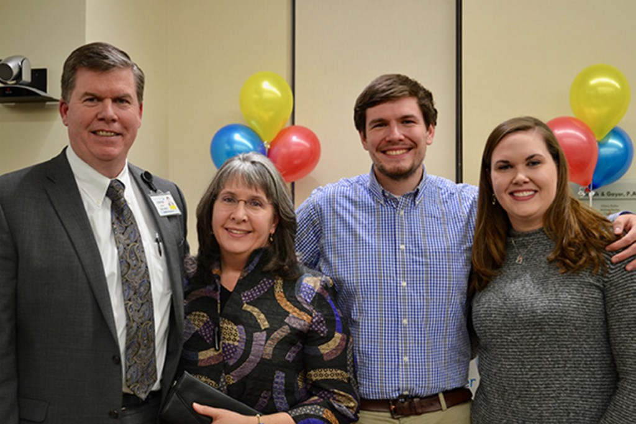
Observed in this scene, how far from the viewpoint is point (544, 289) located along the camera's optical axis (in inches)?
66.9

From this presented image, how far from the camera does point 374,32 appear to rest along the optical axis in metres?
4.05

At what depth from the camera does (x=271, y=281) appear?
1761 mm

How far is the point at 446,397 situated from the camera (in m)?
1.91

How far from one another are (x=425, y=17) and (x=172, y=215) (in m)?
2.87

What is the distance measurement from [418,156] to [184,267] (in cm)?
97

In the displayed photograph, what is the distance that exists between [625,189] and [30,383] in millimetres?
3731

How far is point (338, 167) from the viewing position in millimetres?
4047

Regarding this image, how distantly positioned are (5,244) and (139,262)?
14.6 inches

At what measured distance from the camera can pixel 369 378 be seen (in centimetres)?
190

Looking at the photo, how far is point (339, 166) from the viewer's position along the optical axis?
13.3 ft

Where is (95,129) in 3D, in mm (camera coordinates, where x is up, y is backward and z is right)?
(258, -1647, -691)

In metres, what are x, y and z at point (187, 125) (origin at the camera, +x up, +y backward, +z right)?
(0.69, -4.23, -1.04)

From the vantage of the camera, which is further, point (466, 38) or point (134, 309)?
point (466, 38)

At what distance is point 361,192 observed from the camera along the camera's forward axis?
2137 mm

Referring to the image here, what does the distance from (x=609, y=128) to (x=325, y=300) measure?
2591 mm

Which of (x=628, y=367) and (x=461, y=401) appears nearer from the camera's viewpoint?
(x=628, y=367)

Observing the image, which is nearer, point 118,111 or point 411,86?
point 118,111

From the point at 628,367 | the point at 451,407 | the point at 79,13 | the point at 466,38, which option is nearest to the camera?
the point at 628,367

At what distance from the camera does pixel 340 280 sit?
2.00 meters

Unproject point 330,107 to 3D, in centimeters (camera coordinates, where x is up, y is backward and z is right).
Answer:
(81, -408, 9)

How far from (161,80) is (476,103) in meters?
2.41

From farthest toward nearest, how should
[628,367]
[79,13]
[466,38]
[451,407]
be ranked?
[466,38] → [79,13] → [451,407] → [628,367]
